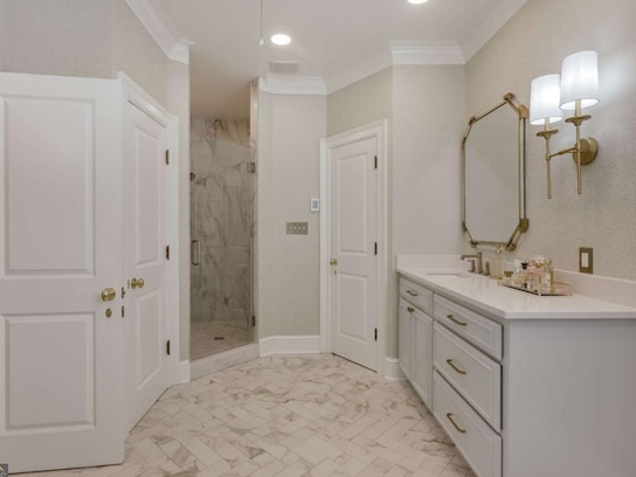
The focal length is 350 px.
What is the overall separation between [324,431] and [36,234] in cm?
193

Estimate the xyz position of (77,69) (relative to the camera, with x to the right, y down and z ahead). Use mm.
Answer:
(-1290, -905, 1817)

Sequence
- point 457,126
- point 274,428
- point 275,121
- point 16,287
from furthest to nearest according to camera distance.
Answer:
1. point 275,121
2. point 457,126
3. point 274,428
4. point 16,287

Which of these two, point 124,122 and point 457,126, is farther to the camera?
point 457,126

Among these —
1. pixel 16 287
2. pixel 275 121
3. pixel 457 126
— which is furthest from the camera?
pixel 275 121

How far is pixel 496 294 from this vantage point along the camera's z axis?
5.79ft

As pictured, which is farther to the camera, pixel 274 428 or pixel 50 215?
pixel 274 428

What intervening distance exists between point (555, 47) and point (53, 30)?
2686 millimetres

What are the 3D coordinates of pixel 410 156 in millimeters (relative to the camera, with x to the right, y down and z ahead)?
(766, -681, 2888)

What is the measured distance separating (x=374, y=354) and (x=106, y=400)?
2.06 metres

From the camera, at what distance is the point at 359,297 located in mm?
3194

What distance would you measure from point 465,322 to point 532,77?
1.52m

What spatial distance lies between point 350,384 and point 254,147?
2.30m

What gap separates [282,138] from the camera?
3416 millimetres

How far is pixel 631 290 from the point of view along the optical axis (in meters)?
1.45

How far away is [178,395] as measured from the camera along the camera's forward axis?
2550 millimetres

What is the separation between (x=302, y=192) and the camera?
3.45 metres

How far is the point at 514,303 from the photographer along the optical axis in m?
1.52

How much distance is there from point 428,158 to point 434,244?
2.36 ft

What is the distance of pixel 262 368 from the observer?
307 centimetres

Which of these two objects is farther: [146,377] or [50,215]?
[146,377]

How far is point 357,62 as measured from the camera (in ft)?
10.2

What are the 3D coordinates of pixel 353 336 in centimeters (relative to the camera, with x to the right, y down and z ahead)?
(33, 92, 325)
